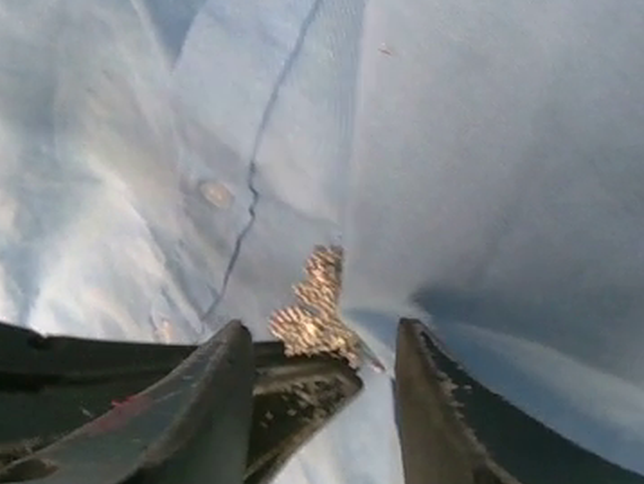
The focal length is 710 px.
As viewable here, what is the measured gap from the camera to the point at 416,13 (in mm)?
129

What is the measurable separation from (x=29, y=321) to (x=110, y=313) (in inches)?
4.81

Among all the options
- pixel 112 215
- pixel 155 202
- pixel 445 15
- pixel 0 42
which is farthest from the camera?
pixel 112 215

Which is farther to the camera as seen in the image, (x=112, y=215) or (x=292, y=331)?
(x=112, y=215)

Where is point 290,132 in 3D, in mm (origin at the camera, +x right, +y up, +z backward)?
(-8, 29, -188)

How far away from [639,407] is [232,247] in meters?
0.146

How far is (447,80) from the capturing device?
0.424ft

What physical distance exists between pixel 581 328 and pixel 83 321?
0.967 ft

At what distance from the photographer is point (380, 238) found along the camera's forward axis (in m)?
0.156

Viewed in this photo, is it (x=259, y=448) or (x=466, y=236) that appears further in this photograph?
(x=259, y=448)

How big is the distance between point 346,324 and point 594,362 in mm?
64

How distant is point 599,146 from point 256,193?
0.124 meters

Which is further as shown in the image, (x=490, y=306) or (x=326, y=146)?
(x=326, y=146)

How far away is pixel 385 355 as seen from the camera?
17.2 cm

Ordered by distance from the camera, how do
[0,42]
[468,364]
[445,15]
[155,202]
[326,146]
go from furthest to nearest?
[155,202] > [0,42] > [326,146] > [468,364] > [445,15]

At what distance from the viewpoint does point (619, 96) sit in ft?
0.352

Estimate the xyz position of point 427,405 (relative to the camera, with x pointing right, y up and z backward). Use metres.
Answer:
(0.015, -0.024, -0.103)

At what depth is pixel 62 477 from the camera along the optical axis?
0.071m

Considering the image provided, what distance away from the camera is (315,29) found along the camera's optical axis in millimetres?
169

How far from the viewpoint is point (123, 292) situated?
0.322m

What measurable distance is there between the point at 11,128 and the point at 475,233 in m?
0.203

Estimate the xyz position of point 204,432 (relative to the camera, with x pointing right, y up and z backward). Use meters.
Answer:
(-0.015, -0.025, -0.092)

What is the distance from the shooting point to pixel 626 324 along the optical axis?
0.123 meters
